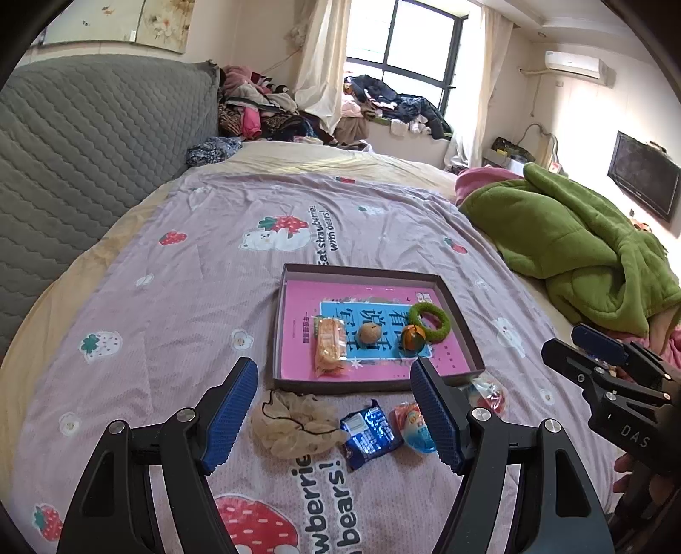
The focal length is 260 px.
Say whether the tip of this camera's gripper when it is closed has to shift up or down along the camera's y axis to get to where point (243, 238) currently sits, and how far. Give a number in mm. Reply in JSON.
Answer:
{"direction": "up", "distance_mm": 148}

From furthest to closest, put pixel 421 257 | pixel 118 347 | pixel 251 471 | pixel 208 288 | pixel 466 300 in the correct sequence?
pixel 421 257, pixel 466 300, pixel 208 288, pixel 118 347, pixel 251 471

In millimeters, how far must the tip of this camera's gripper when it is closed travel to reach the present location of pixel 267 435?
161

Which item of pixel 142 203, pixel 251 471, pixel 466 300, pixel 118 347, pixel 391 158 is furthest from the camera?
pixel 391 158

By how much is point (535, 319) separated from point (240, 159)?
4.198 feet

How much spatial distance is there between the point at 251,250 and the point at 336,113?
2.17 m

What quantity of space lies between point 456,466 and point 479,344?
409 millimetres

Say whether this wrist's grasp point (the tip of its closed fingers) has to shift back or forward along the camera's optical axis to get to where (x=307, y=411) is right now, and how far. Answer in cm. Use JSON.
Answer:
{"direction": "forward", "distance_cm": 12.4}

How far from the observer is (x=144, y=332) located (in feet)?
1.02

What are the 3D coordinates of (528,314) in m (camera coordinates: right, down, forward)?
(0.430, 0.050, 0.473)

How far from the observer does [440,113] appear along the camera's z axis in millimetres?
2428

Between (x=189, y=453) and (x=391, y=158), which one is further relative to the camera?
(x=391, y=158)

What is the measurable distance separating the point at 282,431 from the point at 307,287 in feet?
0.88

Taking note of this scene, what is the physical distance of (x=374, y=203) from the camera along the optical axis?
30.07 inches

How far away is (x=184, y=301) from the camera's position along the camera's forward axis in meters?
0.38

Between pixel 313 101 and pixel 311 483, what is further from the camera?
pixel 313 101

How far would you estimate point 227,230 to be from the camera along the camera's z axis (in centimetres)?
54.3

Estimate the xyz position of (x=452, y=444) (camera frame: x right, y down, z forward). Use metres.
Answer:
(0.037, 0.048, 0.067)

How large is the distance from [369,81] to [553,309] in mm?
3043

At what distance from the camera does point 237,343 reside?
340mm

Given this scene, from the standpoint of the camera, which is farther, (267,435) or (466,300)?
(466,300)

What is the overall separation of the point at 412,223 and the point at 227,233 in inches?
19.02

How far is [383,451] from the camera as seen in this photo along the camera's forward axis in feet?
0.81

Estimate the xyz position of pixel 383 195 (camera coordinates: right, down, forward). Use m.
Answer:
(0.156, -0.321, 0.827)

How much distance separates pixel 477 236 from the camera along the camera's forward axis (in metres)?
0.68

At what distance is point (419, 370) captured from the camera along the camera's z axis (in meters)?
0.11

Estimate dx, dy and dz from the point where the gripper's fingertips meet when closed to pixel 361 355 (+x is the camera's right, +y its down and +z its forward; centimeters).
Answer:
(3.6, 5.5, 23.3)
